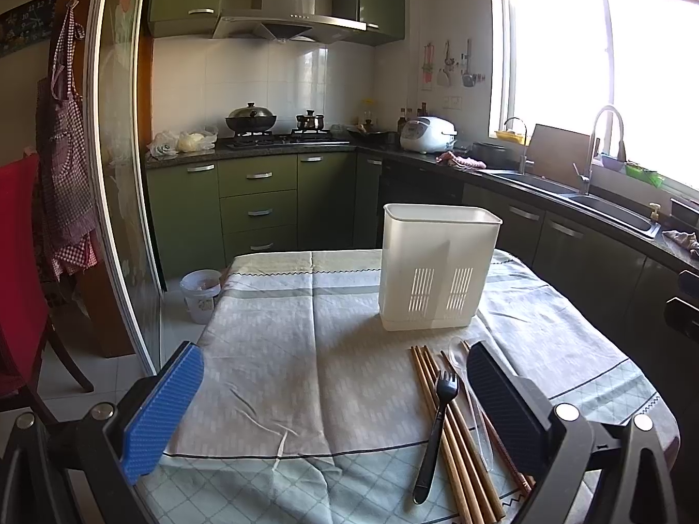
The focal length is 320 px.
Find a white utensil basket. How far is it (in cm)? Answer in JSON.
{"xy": [438, 250], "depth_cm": 35.9}
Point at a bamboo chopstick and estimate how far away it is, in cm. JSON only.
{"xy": [490, 500], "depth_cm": 18.7}
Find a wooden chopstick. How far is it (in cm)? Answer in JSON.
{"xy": [421, 376], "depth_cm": 33.2}
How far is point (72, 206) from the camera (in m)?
0.795
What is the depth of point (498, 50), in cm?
142.2
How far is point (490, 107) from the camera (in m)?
1.566
